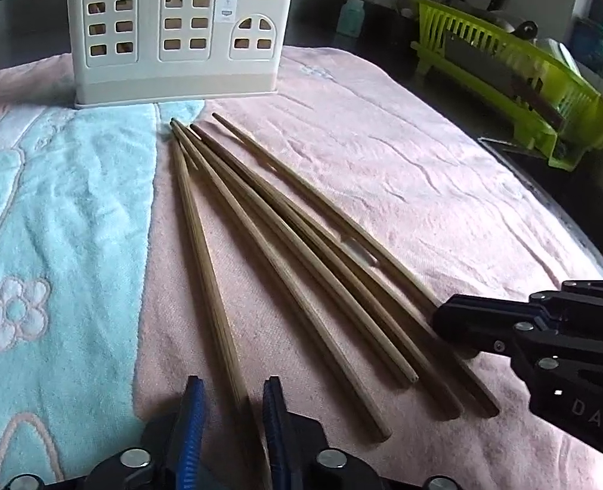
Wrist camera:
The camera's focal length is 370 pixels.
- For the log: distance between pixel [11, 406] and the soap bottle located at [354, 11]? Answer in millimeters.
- 1119 mm
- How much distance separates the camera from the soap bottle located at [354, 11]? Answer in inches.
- 35.2 in
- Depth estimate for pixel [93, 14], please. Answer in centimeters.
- 21.6 cm
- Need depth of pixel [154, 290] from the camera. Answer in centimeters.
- 14.8 cm
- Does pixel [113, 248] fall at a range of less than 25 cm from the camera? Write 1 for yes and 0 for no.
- 1
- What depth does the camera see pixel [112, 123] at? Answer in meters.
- 0.247 m
